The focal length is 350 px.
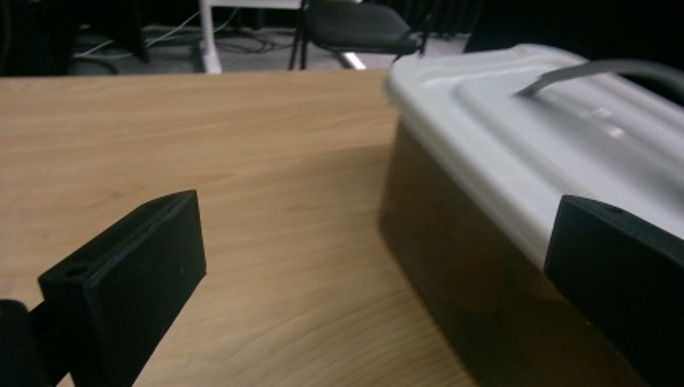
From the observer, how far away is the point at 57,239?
0.800 feet

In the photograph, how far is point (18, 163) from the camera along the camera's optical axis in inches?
11.31

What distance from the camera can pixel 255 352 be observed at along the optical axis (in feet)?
0.692

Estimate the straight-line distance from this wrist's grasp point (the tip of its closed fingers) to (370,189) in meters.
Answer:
0.222

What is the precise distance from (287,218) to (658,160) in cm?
25.0

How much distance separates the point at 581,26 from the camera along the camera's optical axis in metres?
1.209

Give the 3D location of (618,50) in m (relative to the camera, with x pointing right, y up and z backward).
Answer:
(0.925, 0.473, -1.151)

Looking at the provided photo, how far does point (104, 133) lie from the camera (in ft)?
1.090

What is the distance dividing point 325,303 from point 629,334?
19.0 cm

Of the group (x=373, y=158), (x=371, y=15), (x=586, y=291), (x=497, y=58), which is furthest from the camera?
(x=371, y=15)

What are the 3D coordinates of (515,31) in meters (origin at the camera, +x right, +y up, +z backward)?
(0.689, 0.636, -1.364)

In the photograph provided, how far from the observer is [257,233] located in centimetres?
27.6

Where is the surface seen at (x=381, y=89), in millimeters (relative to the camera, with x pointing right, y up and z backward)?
(58, 145, -489)

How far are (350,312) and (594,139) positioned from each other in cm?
18.8

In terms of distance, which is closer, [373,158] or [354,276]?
[354,276]

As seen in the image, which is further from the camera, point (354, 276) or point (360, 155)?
point (360, 155)

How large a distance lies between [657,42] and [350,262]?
4.461ft

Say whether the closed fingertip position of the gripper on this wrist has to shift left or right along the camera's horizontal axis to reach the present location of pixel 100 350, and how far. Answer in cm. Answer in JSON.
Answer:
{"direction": "left", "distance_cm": 4.9}

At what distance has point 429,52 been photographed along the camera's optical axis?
2.233 metres

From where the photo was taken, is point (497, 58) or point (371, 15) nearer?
point (497, 58)

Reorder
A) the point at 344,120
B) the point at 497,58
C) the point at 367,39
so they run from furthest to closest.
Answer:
the point at 367,39 → the point at 344,120 → the point at 497,58

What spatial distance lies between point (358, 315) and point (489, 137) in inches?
5.58

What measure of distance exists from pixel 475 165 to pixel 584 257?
10.3 centimetres

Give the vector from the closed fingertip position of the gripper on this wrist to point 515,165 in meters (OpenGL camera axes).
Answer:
(0.081, 0.021, -0.070)

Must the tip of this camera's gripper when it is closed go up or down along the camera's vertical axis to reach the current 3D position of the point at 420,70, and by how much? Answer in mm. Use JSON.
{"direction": "up", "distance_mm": 88}

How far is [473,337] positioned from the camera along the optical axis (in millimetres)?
224

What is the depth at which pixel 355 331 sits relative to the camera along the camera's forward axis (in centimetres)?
23.0
